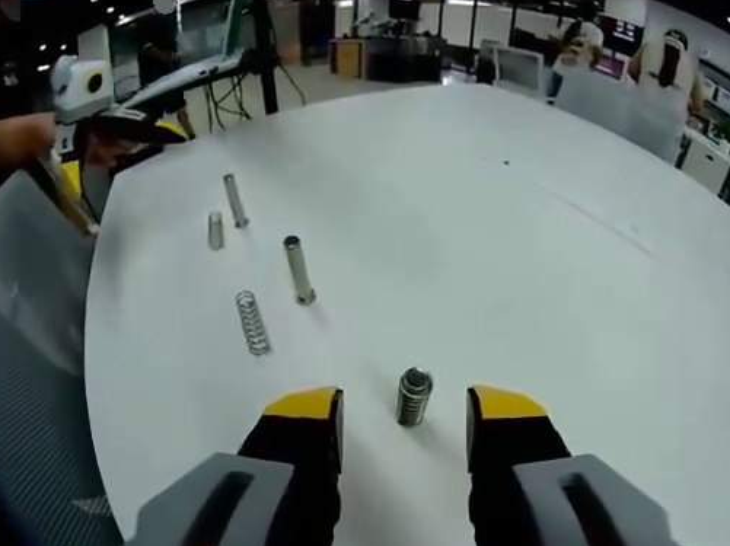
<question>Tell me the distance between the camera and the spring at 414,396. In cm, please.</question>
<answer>13.4</answer>
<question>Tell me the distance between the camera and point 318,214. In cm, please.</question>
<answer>32.3</answer>
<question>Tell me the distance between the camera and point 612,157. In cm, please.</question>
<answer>48.1</answer>
